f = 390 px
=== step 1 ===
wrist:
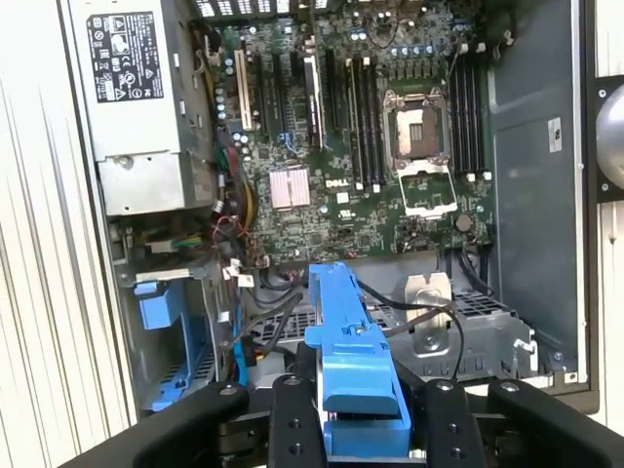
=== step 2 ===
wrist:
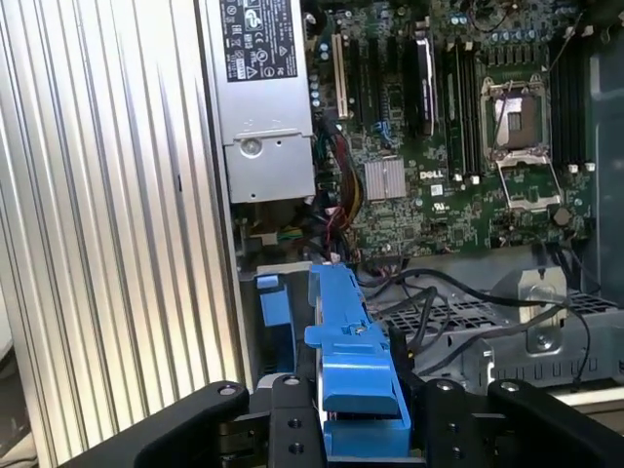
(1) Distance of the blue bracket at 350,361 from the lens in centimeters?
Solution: ~11.4 centimetres
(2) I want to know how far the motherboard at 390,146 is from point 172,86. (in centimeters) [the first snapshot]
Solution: ~26.3 centimetres
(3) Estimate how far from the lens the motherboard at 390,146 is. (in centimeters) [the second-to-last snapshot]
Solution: ~46.7 centimetres
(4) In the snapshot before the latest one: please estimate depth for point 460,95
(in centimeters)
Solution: ~46.5 centimetres
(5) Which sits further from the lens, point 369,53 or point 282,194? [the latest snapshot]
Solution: point 369,53
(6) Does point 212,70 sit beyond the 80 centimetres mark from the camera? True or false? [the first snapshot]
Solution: false
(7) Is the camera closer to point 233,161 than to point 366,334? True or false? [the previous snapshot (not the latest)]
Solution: false
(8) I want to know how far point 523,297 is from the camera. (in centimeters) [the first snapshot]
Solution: ~43.8 centimetres
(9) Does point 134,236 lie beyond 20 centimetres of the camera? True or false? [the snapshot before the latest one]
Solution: true
